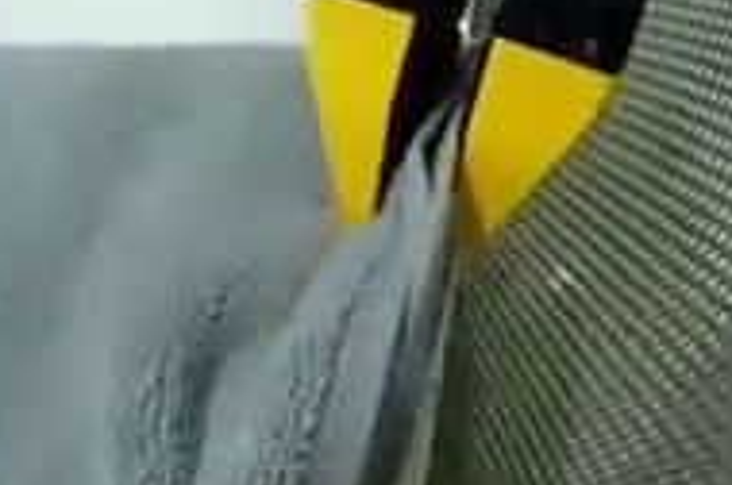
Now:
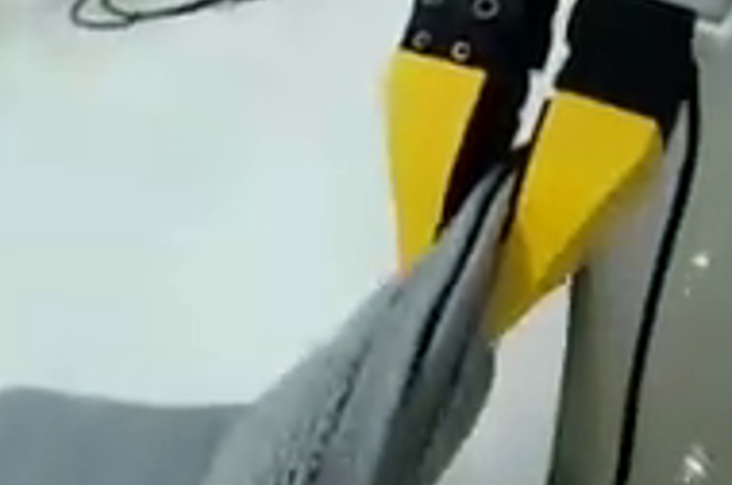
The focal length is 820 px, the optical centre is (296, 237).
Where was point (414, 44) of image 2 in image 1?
moved
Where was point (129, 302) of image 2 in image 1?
out of view
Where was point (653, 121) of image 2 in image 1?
moved
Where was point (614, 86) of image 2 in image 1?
moved
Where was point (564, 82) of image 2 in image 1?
moved
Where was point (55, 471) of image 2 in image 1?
out of view
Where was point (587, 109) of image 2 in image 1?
moved
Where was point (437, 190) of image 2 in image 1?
moved
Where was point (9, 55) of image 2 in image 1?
out of view
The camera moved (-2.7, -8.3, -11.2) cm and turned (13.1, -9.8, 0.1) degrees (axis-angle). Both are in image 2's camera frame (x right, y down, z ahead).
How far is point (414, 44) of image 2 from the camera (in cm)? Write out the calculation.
In image 1: it moved, so can't triangulate
Depth ~ 16.4 cm
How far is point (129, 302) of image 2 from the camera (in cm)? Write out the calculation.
In image 1: out of view, so can't triangulate
Depth ~ 44.8 cm
